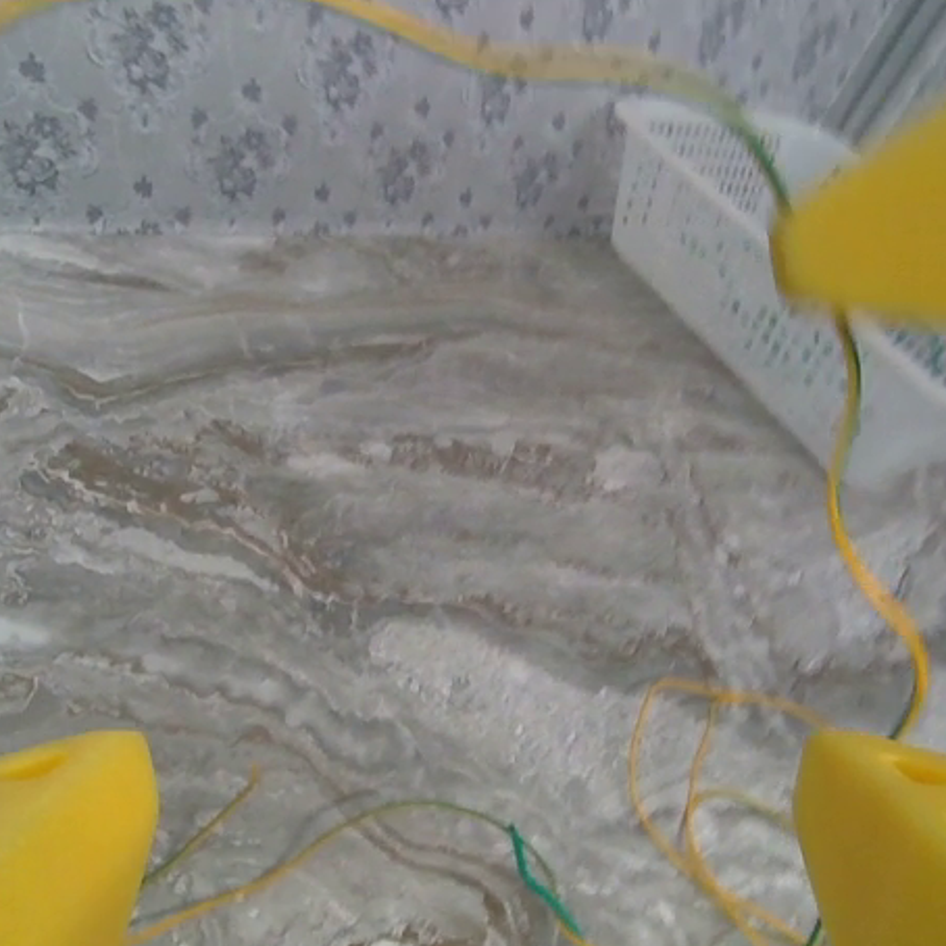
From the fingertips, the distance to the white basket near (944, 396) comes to 42.2 cm.
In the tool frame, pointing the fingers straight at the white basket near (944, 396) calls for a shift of 24.7 cm right and 7.6 cm down.
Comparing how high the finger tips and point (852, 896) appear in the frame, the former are higher.
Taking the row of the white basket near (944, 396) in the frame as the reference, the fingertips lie below it.
